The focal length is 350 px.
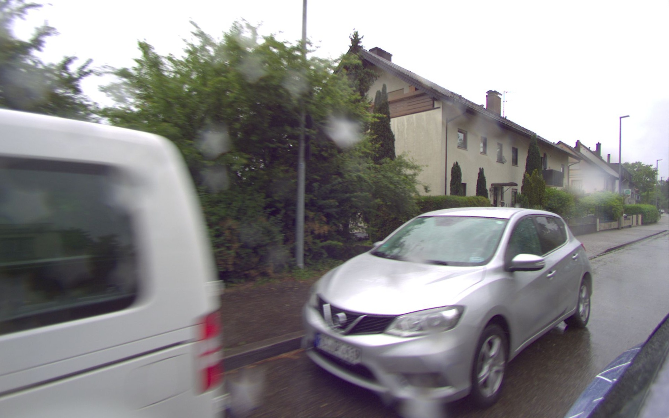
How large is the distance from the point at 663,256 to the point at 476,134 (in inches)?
424

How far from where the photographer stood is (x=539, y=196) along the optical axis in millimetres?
18130

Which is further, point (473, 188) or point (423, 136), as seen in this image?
point (473, 188)

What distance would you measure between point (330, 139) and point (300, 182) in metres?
1.25

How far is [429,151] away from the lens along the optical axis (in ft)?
58.7

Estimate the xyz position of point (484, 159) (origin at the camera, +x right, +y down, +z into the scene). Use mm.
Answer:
(9409, -2666, 21007)

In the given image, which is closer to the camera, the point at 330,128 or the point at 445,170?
the point at 330,128

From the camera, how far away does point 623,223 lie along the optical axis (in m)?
27.2

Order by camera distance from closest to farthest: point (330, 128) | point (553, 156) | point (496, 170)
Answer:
point (330, 128)
point (496, 170)
point (553, 156)

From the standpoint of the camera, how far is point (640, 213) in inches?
1444

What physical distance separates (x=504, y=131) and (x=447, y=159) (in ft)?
27.0

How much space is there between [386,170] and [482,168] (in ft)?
38.4

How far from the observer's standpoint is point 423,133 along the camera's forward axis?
1818 cm

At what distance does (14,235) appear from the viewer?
141 centimetres

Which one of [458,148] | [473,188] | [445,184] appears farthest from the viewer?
[473,188]

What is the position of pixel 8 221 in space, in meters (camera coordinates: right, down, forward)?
(-1.13, 0.05, 1.22)

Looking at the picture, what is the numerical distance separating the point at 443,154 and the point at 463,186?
1.84 meters

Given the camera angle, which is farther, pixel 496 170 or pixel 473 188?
pixel 496 170

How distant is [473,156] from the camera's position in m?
20.0

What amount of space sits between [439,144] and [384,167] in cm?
944

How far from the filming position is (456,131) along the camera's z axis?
18.5 metres

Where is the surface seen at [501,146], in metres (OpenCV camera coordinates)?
(11.57, -3.83, 23.33)

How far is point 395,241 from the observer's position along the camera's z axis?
420 cm
